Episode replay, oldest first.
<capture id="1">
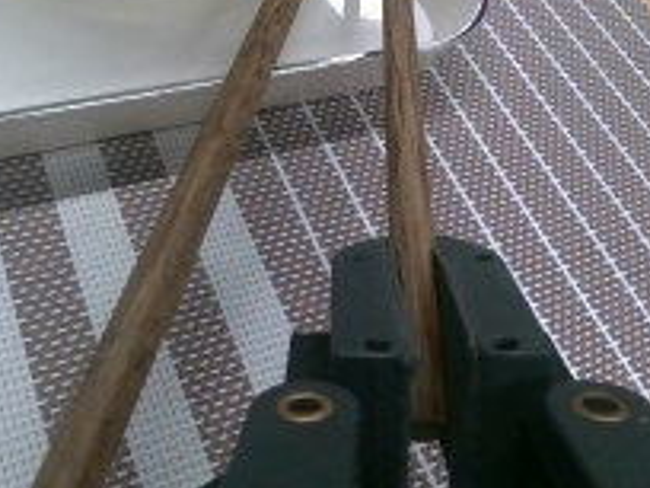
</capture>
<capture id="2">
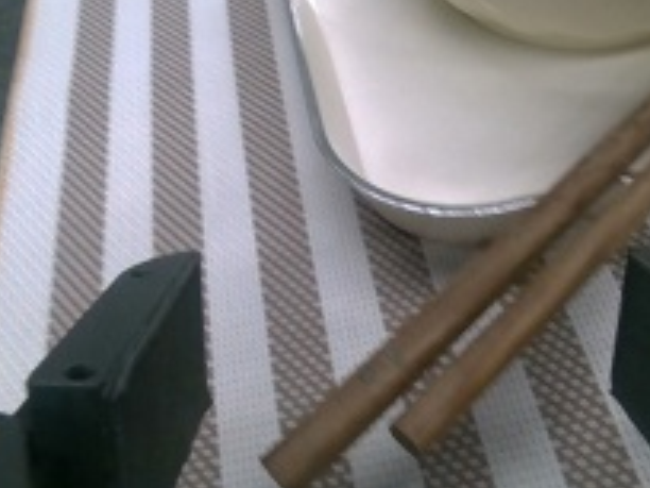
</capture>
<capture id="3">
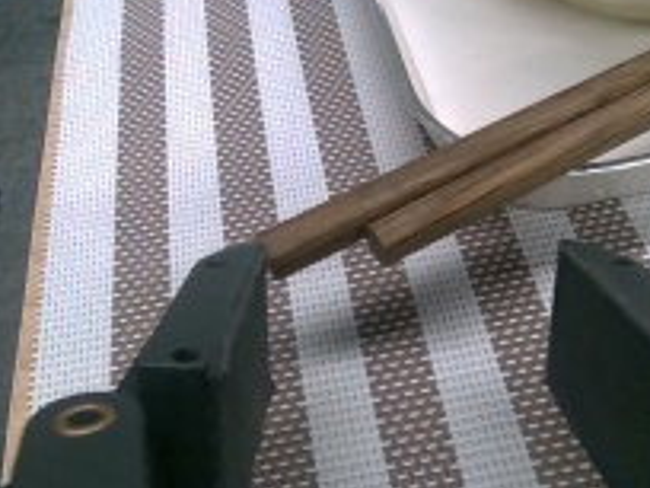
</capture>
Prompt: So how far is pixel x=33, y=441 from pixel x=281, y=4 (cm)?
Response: 14.8

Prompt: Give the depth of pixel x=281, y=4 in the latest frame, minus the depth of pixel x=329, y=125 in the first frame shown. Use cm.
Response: 2.5

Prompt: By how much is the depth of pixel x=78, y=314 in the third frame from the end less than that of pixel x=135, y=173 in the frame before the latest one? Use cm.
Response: 4.3

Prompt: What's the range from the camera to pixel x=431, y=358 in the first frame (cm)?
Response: 9.1

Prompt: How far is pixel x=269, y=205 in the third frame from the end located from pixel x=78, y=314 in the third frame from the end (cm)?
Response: 4.4

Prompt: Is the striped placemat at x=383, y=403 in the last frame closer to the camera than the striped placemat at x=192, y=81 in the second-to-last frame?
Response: Yes

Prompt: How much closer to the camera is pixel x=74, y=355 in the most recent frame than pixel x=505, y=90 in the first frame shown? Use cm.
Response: 5.4

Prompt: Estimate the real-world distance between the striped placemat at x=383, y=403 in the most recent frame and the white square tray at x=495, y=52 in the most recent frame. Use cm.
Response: 9.0

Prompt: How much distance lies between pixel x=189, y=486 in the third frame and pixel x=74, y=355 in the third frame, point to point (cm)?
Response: 6.3

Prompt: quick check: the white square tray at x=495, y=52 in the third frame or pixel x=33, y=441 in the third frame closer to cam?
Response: pixel x=33, y=441 in the third frame

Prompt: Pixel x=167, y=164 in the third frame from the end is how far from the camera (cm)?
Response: 14.6

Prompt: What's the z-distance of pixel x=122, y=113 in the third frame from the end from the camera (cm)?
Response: 13.5

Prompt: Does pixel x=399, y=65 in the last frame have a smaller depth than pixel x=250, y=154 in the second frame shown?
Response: Yes

